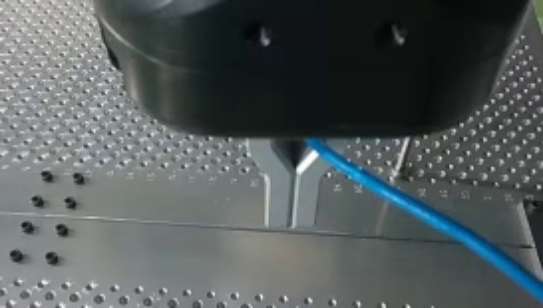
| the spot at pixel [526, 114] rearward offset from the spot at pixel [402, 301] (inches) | 6.4 |
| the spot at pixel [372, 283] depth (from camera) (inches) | 20.0 |
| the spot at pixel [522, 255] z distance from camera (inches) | 21.1 |
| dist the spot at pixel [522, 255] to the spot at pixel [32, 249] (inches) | 16.7 |
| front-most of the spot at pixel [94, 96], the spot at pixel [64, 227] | spot at pixel [64, 227] |
